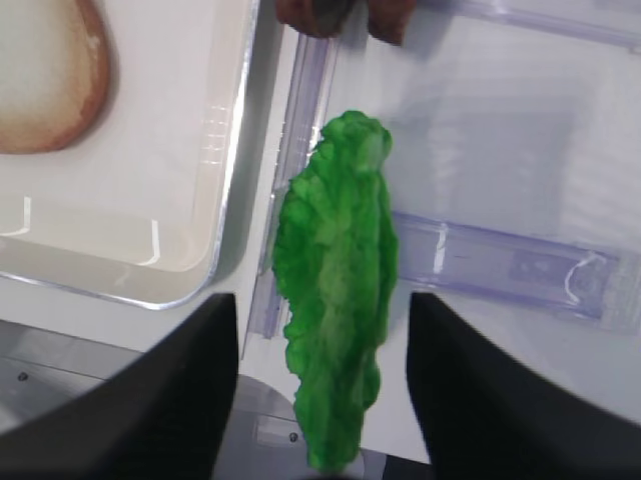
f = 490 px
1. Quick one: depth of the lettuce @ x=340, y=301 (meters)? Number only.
0.148
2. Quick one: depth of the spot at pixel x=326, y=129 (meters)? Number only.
0.185
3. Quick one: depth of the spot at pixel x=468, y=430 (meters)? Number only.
0.080
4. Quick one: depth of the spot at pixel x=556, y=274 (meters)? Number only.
0.236
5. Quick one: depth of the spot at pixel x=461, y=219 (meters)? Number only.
0.235
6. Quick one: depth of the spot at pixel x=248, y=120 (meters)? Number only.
0.235
